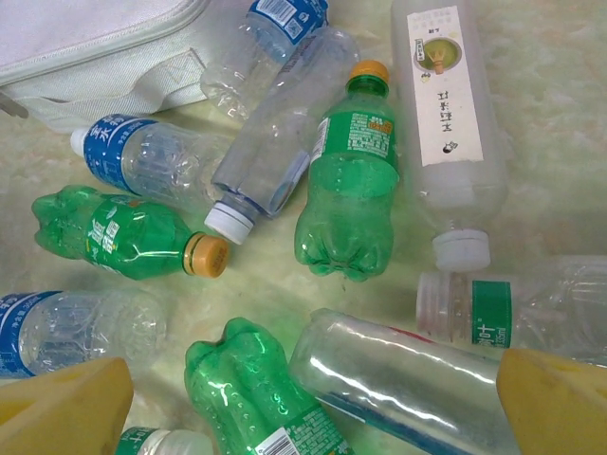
Input: If the camera were pointing due south, would the blue label seen at 106,139 be east or west of the frosted bottle seen at 451,144?
Output: East
Input: A graduated filter darkens the photo progressively toward its bottom edge. Which of the frosted bottle seen at 451,144 or the green bottle seen at 344,234 gets darkened more?
Output: The green bottle
Input: In the camera image, which way does the gripper travel when it goes straight from the frosted bottle seen at 451,144 over to the blue label seen at 106,139: right or left?
Output: Left
